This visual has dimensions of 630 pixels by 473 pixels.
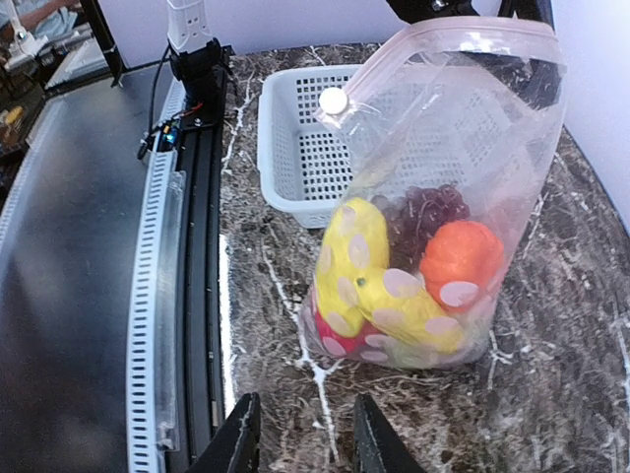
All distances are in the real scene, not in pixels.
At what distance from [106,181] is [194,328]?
323mm

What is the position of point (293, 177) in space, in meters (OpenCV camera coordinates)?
(-0.017, -0.083, 0.467)

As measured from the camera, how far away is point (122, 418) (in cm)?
33.0

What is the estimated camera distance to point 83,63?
2.485 feet

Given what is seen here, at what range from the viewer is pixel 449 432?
0.315 m

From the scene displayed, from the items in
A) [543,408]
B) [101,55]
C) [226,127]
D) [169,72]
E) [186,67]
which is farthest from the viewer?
[101,55]

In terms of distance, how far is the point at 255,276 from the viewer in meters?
0.422

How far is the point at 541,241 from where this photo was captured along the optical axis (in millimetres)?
426

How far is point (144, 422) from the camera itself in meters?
0.329

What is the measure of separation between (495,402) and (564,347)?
13.4cm

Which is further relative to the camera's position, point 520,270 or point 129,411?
point 520,270

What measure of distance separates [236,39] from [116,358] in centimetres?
72.0

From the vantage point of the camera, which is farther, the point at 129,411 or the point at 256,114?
the point at 256,114

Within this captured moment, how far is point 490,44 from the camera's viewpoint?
0.100 metres

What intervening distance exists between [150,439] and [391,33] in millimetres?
919

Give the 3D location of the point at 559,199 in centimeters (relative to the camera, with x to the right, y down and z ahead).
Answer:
(43.4, -6.4, 46.2)

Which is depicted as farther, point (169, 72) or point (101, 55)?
point (101, 55)

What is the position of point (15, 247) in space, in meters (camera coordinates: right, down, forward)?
(-0.531, 0.020, 0.458)

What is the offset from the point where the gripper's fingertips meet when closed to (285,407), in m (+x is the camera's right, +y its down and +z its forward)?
(-0.022, 0.136, 0.248)

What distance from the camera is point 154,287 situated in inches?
16.38

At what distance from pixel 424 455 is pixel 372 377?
0.368 ft

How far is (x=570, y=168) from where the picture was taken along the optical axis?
1.624ft

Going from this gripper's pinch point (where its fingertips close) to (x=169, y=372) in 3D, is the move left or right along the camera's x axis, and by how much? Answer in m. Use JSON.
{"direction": "left", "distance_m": 0.163}

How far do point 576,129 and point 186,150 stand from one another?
788mm

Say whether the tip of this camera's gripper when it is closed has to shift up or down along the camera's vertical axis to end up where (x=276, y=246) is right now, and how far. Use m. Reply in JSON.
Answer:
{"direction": "up", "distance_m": 0.039}

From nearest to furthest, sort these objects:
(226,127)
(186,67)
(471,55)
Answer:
1. (471,55)
2. (186,67)
3. (226,127)

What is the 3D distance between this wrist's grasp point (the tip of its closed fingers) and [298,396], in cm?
28.3
